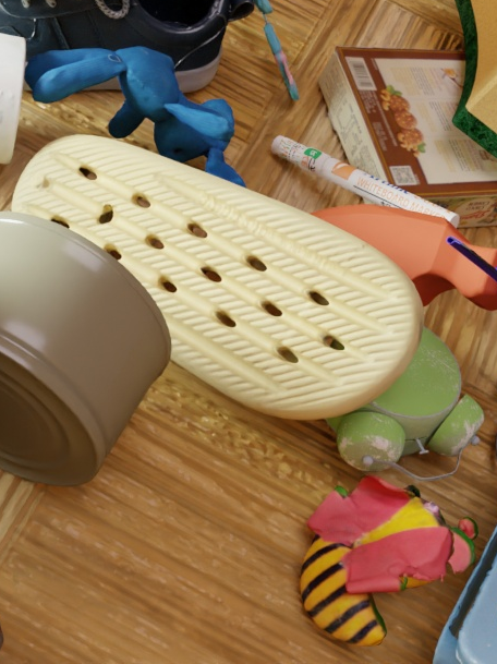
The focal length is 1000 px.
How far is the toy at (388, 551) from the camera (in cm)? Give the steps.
Edge pixels: (305, 557), (474, 557)
Actual size parallel to the image plane ≈ 9.2 cm
Size in pixels = 474 - 305 = 169 px
Distance = focal length · actual size / size in pixels = 1000 · 9.2 / 169 = 54.4 cm
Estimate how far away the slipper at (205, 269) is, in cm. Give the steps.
Edge pixels: (18, 178), (405, 370)
Actual size parallel to the image plane ≈ 25.7 cm
Size in pixels = √((405 - 18)² + (370 - 178)²) = 432 px
Distance = focal length · actual size / size in pixels = 1000 · 25.7 / 432 = 59.5 cm
